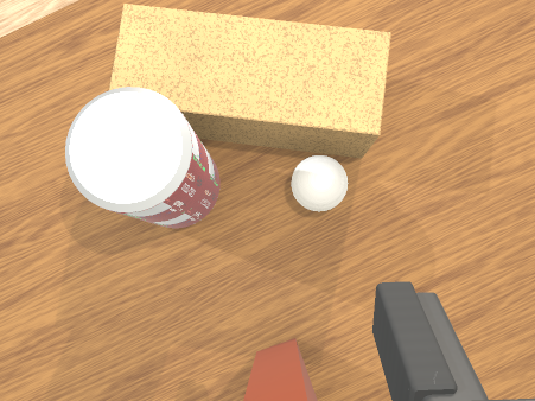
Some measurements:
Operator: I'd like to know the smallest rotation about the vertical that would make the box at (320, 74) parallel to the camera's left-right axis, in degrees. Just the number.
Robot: 8
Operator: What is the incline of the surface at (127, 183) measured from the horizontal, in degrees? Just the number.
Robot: 0
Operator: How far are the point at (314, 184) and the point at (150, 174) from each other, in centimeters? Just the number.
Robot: 12.1
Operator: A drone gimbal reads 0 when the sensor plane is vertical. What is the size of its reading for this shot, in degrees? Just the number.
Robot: 83
